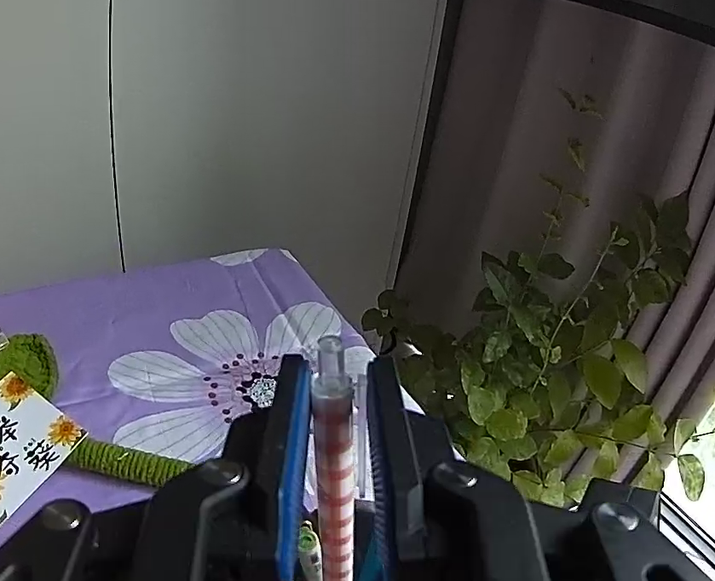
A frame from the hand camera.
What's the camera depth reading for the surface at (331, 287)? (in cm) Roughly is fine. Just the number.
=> 101
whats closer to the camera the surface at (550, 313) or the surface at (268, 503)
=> surface at (268, 503)
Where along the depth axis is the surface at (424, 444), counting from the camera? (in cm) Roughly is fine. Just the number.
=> 9
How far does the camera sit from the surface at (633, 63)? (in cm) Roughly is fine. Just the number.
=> 58
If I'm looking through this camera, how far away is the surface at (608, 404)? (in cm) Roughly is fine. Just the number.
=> 62
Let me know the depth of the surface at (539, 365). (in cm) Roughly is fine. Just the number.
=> 64
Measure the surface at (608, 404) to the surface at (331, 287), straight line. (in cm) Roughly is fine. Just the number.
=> 56
